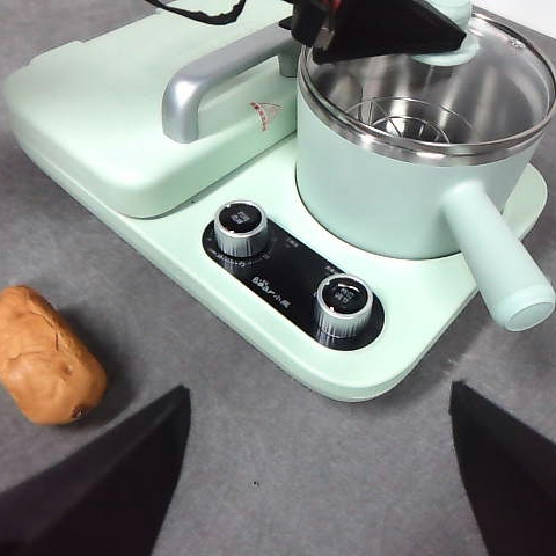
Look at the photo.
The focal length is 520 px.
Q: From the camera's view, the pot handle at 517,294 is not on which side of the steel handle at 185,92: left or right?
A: Left
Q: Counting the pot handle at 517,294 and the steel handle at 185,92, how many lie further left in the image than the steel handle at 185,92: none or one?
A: None
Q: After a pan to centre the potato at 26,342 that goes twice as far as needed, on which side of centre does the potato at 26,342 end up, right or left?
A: Right
